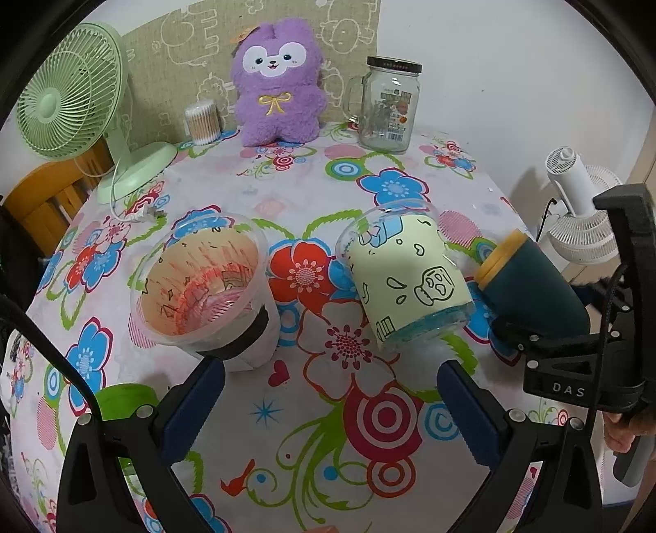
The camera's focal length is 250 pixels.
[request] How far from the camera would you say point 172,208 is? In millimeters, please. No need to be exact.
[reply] 251 mm or so.
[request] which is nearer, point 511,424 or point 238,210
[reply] Point 511,424 is nearer the lens.
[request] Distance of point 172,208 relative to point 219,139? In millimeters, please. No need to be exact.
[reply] I'd say 203 mm.
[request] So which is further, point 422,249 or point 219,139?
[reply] Point 219,139 sits farther back.
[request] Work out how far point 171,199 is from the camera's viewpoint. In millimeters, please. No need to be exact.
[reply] Roughly 261 mm.
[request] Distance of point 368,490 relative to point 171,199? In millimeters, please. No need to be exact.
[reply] Roughly 356 mm in a straight line.
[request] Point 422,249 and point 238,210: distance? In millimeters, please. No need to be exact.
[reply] Roughly 195 mm in a straight line.
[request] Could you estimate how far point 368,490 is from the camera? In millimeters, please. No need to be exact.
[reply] Depth: 111 mm.
